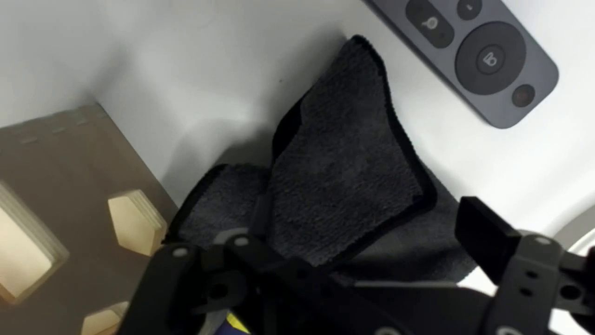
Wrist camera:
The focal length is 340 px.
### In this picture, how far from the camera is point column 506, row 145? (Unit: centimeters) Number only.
21.9

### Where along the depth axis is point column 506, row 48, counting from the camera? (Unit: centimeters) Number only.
19.3

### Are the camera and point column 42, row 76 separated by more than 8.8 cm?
yes

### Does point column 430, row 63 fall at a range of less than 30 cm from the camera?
yes

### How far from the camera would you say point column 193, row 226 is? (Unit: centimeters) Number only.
18.9

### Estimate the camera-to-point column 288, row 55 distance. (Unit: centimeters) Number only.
19.8

